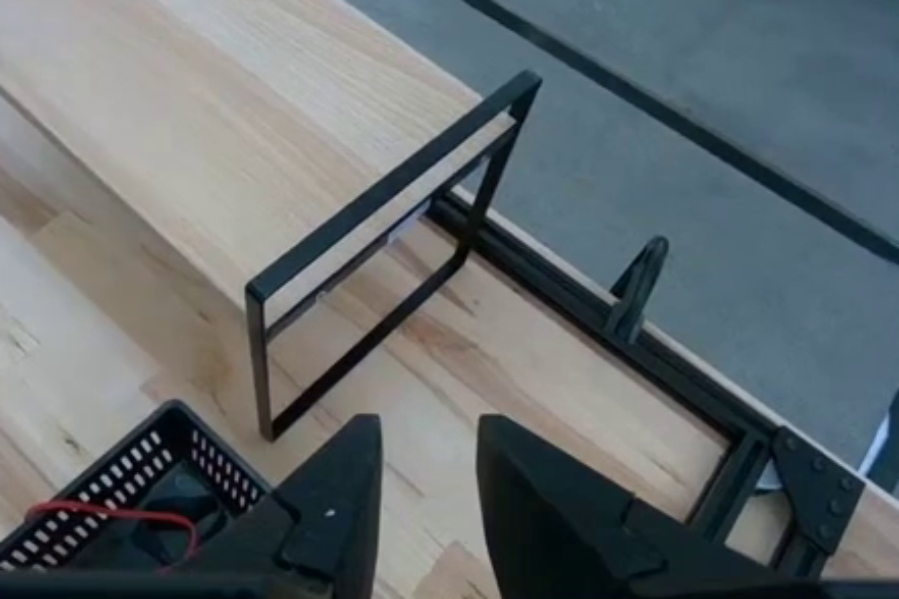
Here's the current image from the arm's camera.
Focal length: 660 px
Query: wrist view, fingers at the smaller tray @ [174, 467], up or down?
Result: down
Query: sideways offset the smaller tray vs gripper
Result: 130 mm to the left
Query: Teleop check — nudging the hand 100 mm forward, would it still be short of the smaller tray?
Result: yes
